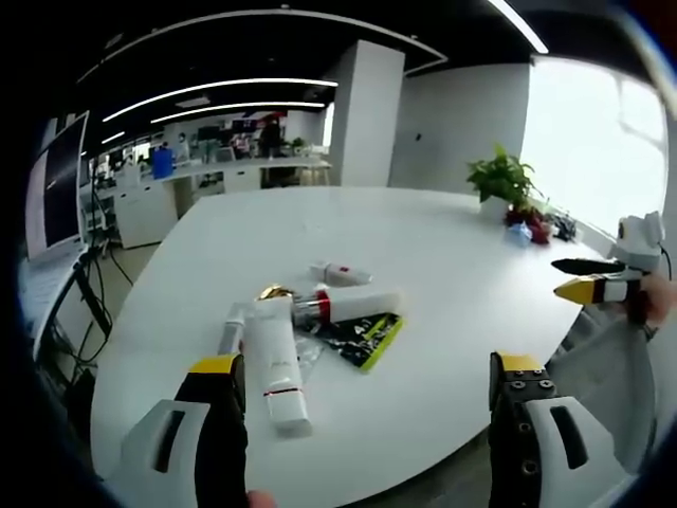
- Does the white tabletop at 444,254 or the potted plant at 506,180 sit farther from the camera? Answer in a sentence.
- Comparing how far the white tabletop at 444,254 and the potted plant at 506,180 are from the camera, the farther is the potted plant.
- Does point 186,181 or point 410,293 sit farther from the camera? Answer in a sentence.
- Comparing how far point 186,181 and point 410,293 are from the camera, the farther is point 186,181.
- Does point 447,270 or point 174,289 sit farther from the camera? Answer in a sentence.
- Comparing how far point 447,270 and point 174,289 are from the camera, the farther is point 447,270.
- Does point 350,144 or point 513,312 sit farther from the camera? Answer in a sentence.
- Comparing how far point 350,144 and point 513,312 are from the camera, the farther is point 350,144.
- How far is point 330,100 from where the picture was taken? [cm] No need to be exact. Answer in a sentence.
- The camera is separated from point 330,100 by 464 cm.
